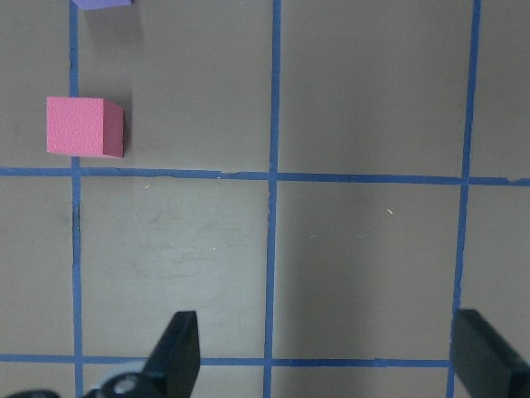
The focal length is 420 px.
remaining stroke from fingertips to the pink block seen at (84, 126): 12.1 in
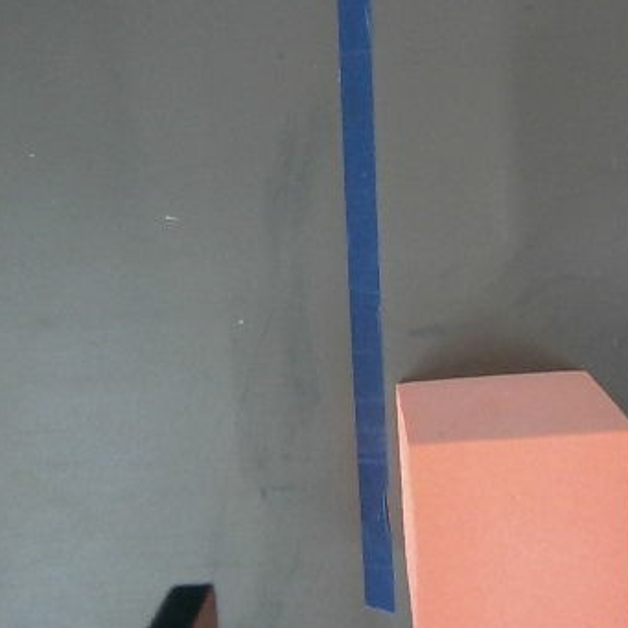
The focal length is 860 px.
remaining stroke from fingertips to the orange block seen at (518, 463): 2.5 in
